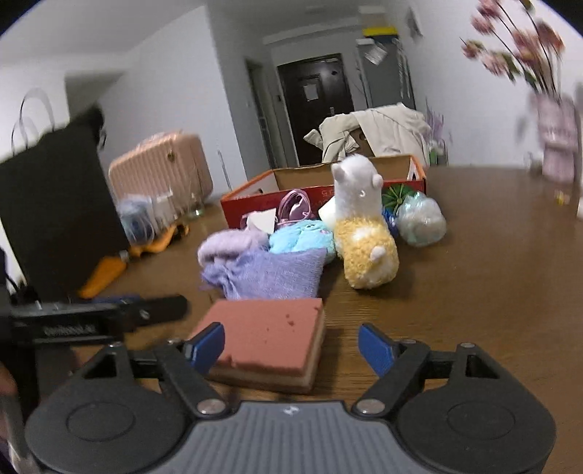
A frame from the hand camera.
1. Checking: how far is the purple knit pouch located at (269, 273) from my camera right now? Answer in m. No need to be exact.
About 0.25 meters
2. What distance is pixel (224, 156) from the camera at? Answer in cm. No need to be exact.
About 282 centimeters
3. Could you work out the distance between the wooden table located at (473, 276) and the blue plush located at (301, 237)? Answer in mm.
About 201 millimeters
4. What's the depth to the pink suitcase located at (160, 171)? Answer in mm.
About 676 millimeters
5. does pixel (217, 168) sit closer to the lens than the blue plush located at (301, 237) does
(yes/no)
No
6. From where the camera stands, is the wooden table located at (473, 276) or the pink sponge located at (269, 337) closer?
The pink sponge
